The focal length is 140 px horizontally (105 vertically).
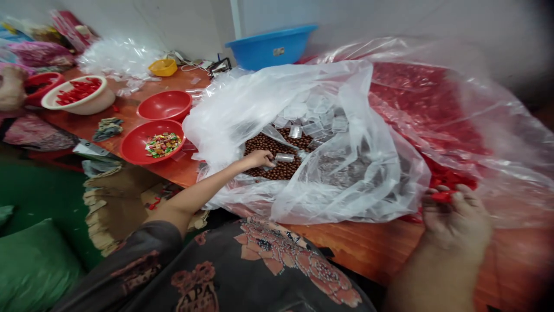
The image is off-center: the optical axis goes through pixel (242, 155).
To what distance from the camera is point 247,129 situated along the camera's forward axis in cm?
36.9

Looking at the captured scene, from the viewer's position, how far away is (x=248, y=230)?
23.3 centimetres

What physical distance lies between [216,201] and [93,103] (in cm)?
82.1

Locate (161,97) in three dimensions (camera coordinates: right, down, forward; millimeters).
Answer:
(-369, -350, 620)

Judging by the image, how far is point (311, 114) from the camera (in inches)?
16.50

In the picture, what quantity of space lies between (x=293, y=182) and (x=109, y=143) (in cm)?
81.6

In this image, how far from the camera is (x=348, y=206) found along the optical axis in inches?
11.95

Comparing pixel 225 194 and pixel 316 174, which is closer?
pixel 316 174

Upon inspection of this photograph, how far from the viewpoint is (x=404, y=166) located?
33.6 centimetres

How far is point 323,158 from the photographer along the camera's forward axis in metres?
0.37

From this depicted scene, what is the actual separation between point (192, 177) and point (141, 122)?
52.1 centimetres

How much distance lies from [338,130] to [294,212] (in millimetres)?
315

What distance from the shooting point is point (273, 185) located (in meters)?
0.36

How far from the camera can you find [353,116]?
345 millimetres

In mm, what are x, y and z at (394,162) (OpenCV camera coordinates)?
(323, 18, 289)

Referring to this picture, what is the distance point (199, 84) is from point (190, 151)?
0.56 metres

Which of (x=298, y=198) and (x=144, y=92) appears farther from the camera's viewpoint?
(x=144, y=92)

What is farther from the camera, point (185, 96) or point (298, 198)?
point (185, 96)

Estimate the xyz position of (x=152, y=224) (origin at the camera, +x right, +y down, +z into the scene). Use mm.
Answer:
(-150, 150, 225)

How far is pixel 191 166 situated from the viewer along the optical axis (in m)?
0.51

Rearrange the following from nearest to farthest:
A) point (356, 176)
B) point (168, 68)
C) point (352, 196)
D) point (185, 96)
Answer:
point (352, 196), point (356, 176), point (185, 96), point (168, 68)

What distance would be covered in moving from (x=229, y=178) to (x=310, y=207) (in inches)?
8.46

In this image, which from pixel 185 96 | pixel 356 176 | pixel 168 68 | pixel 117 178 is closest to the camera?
pixel 356 176
